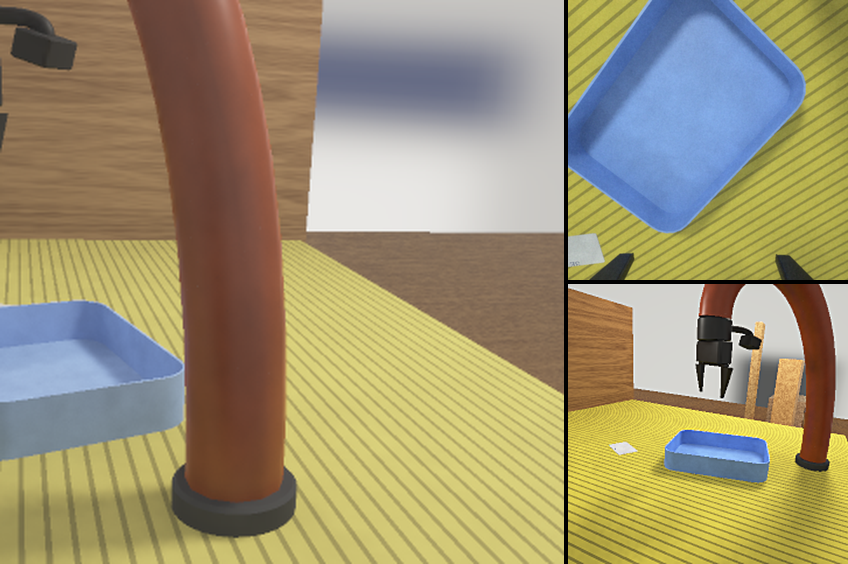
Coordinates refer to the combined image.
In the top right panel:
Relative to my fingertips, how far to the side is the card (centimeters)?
From here, 21.9 centimetres to the left.
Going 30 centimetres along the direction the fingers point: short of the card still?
no
